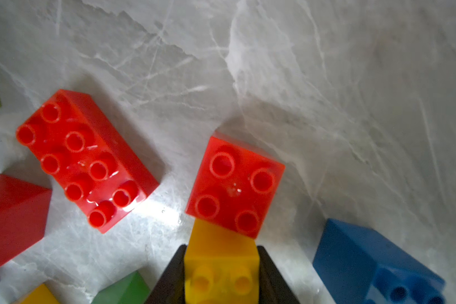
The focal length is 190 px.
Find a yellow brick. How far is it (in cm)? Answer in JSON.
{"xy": [220, 256], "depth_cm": 7.8}
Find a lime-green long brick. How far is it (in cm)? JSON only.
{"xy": [119, 300], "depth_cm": 10.4}
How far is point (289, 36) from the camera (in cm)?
10.4
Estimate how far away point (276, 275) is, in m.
0.074
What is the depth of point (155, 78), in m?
0.107
